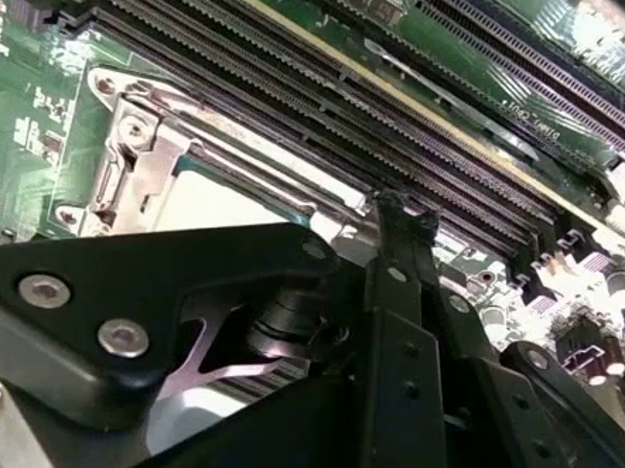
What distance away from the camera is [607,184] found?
142mm

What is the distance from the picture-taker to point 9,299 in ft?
0.235

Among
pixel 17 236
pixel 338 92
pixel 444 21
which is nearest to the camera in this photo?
pixel 444 21

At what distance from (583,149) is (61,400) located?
0.133m

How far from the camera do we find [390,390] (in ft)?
0.254

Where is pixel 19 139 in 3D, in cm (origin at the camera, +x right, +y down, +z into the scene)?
(-8.9, -2.8, 17.7)

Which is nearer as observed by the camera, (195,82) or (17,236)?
(195,82)

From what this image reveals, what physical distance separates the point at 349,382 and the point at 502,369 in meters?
0.029

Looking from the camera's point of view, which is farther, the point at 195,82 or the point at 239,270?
the point at 195,82

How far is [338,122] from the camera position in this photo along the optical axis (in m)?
0.149

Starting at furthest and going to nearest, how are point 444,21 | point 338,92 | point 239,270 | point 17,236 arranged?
point 17,236 > point 338,92 > point 444,21 > point 239,270

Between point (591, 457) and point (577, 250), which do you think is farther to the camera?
point (577, 250)

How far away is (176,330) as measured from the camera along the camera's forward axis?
79 mm

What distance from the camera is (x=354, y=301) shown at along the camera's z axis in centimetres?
11.1

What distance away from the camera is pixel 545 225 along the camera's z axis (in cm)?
15.6

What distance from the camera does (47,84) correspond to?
16.3 cm

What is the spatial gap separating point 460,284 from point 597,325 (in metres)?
0.050

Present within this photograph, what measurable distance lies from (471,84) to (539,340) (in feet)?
0.320

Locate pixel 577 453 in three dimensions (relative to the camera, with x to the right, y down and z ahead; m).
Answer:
(0.048, 0.039, 0.095)

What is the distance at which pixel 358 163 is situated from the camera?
15.5cm

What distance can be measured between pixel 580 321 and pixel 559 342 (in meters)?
0.011

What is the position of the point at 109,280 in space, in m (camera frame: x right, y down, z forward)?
(-0.029, 0.007, 0.082)

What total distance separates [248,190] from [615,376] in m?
0.144
